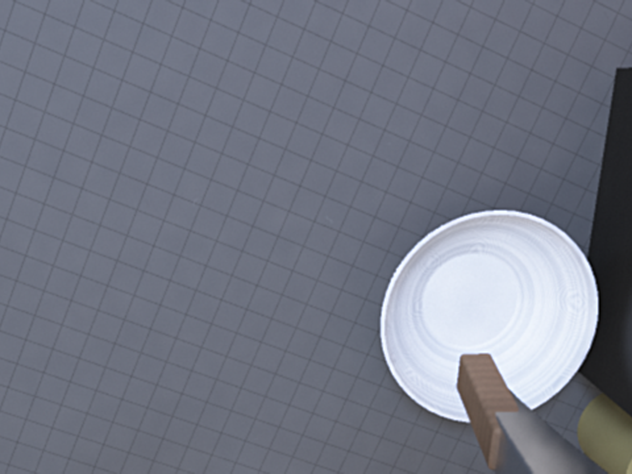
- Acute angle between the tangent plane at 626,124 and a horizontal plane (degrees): 90
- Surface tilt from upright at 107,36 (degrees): 90
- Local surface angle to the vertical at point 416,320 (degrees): 54
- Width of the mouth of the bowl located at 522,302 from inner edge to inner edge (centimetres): 9.4
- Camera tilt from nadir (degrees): 15
